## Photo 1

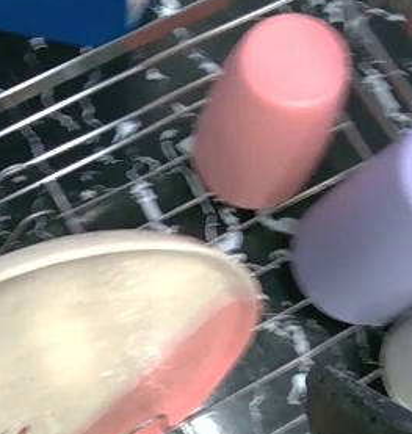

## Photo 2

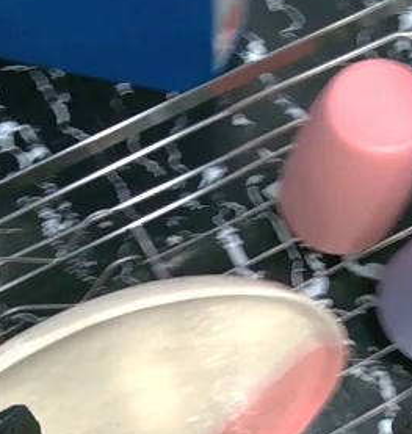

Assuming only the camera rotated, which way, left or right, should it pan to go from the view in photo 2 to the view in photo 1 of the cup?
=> right
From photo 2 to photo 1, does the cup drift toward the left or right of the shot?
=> left
